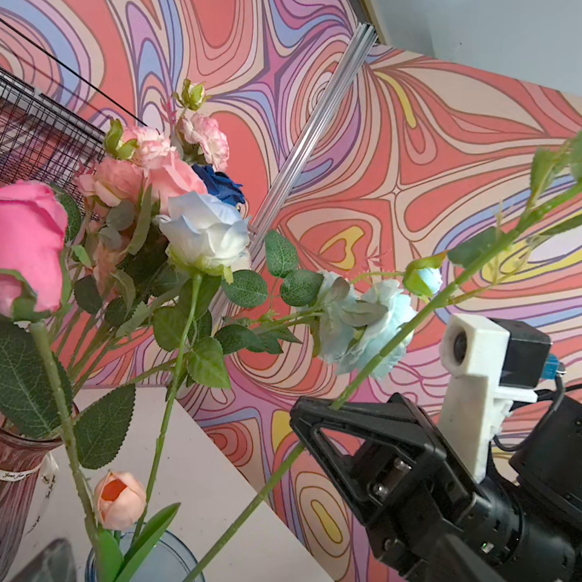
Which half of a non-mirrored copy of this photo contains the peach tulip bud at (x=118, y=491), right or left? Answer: left
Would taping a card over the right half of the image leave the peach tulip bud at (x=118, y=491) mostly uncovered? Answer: yes
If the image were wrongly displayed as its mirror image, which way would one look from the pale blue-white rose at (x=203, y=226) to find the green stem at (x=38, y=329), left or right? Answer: right
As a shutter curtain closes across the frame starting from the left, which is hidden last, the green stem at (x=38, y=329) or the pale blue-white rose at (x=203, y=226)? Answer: the pale blue-white rose
